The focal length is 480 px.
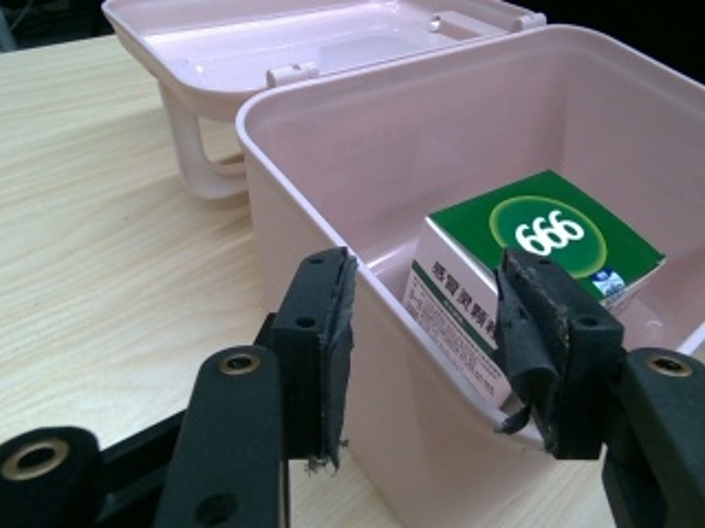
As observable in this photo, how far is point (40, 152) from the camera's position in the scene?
1.129 feet

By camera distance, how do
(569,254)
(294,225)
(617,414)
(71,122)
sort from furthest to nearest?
(71,122)
(569,254)
(294,225)
(617,414)

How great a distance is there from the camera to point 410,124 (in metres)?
0.238

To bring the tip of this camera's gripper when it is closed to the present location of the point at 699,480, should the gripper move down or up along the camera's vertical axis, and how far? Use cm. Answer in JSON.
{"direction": "down", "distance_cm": 2.1}

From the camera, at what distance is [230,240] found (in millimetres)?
305

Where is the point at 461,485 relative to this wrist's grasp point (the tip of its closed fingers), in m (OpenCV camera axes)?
(0.016, 0.065, 0.033)

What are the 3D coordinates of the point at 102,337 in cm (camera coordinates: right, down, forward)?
(-12.7, 3.8, 25.3)

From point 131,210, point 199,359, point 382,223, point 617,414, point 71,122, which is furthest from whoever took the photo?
point 71,122

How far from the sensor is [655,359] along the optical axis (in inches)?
2.66

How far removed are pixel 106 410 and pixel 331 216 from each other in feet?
0.459

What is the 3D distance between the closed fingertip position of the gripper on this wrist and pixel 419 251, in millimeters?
120

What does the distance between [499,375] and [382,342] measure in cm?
10.9

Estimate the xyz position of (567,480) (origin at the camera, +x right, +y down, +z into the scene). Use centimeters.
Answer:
(10.3, 10.4, 22.0)

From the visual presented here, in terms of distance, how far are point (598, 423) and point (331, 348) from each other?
4.5 centimetres

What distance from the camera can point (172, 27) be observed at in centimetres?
30.1

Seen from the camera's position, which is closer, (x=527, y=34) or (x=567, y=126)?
(x=527, y=34)

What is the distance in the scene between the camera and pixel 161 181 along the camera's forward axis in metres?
0.335

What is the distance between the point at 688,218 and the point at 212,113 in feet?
0.824

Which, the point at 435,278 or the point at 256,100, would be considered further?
the point at 435,278

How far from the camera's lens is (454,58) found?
0.747 ft

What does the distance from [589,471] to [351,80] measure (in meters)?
0.214

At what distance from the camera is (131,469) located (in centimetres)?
6.6

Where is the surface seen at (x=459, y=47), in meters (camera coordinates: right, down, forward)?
(0.052, -0.106, 0.229)

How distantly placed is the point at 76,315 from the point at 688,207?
1.096ft

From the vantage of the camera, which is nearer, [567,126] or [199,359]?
[199,359]

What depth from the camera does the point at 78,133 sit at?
14.28 inches

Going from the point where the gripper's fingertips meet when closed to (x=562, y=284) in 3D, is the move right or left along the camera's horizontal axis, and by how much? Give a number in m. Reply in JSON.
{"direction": "right", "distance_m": 0.021}
